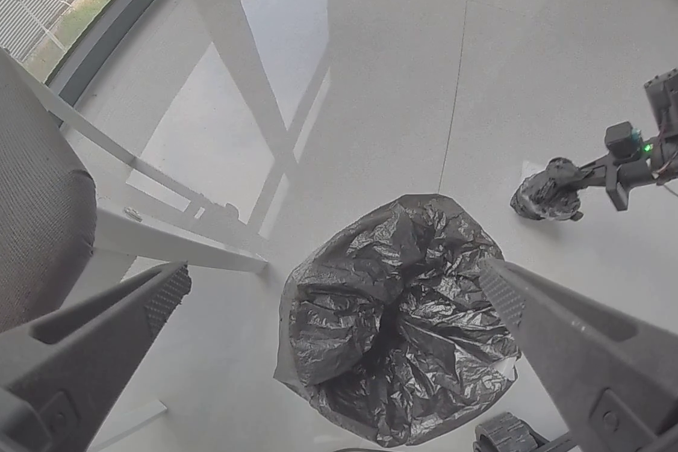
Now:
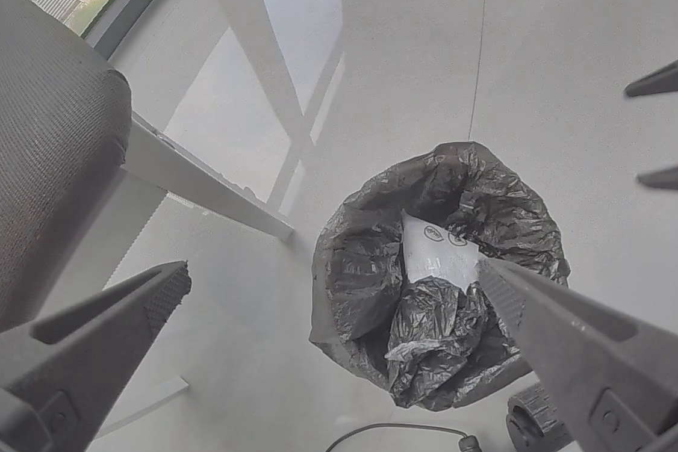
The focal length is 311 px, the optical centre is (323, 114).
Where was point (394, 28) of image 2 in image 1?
[373, 59]
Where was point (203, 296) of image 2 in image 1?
[180, 324]
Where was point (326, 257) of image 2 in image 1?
[290, 307]
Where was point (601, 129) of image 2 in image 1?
[577, 162]
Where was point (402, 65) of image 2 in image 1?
[379, 98]
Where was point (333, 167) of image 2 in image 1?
[308, 201]
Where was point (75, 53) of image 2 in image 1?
[44, 139]
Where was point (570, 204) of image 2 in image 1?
[542, 238]
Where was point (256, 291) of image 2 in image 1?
[232, 320]
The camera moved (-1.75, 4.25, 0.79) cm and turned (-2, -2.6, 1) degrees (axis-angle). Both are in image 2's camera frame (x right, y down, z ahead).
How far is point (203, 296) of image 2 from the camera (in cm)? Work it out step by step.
Match in image 1: (180, 324)
Lens distortion: too large to triangulate
Depth by eye: about 46.5 cm
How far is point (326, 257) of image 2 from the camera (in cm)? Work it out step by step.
Match in image 1: (290, 307)
Lens distortion: too large to triangulate
Depth by eye: about 26.3 cm
